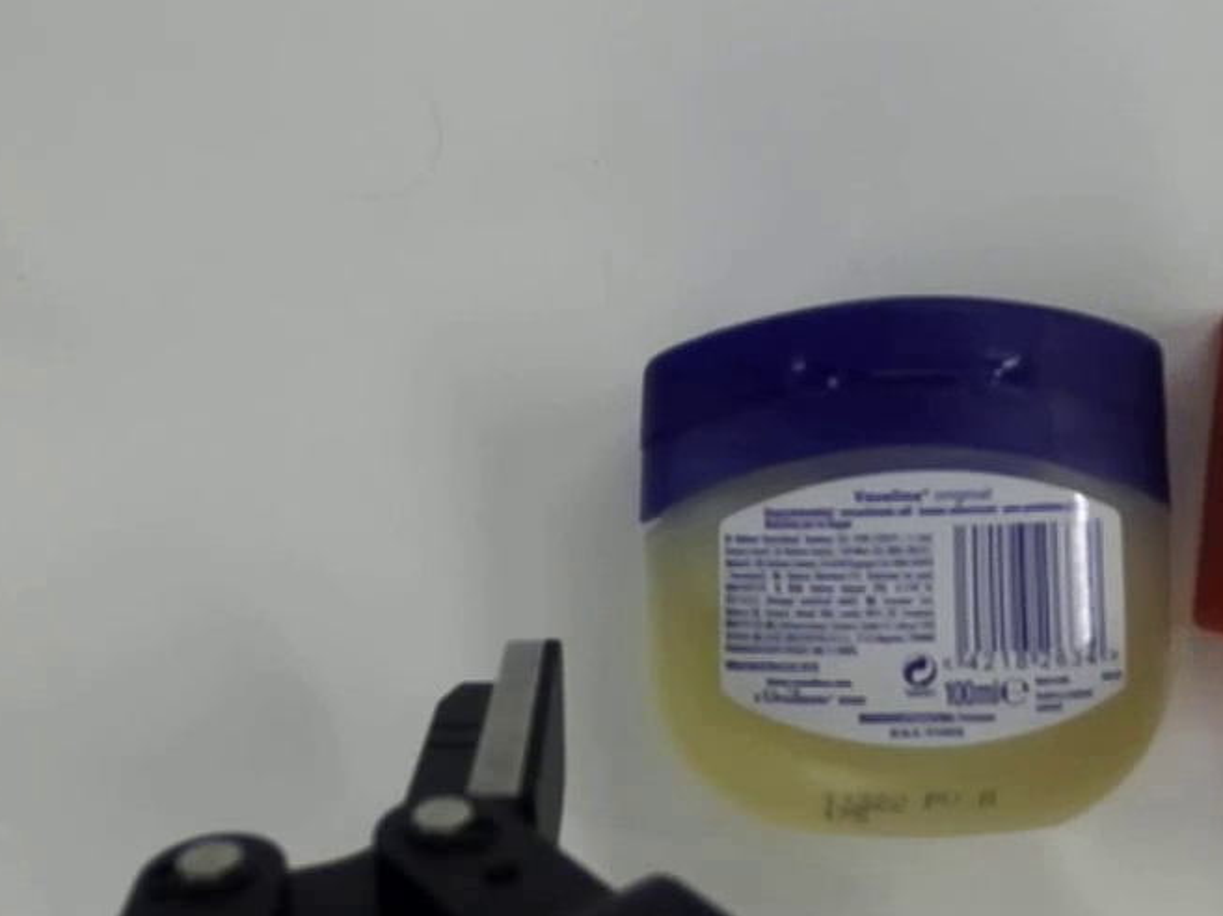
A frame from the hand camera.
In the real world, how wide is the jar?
2.7 inches
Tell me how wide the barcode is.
0.7 inches
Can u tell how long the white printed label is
2.0 inches
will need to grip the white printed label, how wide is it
1.3 inches
